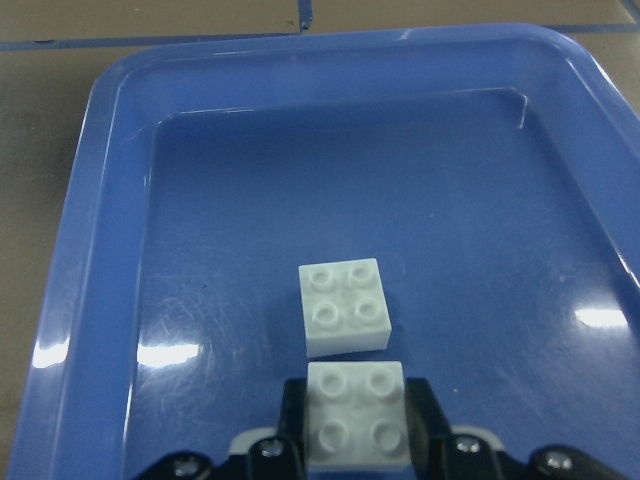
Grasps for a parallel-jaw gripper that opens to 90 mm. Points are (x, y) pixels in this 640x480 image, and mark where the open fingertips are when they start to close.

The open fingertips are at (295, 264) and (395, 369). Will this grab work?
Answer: Yes

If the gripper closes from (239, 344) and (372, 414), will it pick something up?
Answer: No

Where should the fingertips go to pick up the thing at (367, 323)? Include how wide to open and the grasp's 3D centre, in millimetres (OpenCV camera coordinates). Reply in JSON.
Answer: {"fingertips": [[274, 321], [406, 306]], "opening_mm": 55, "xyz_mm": [8, 30, 191]}

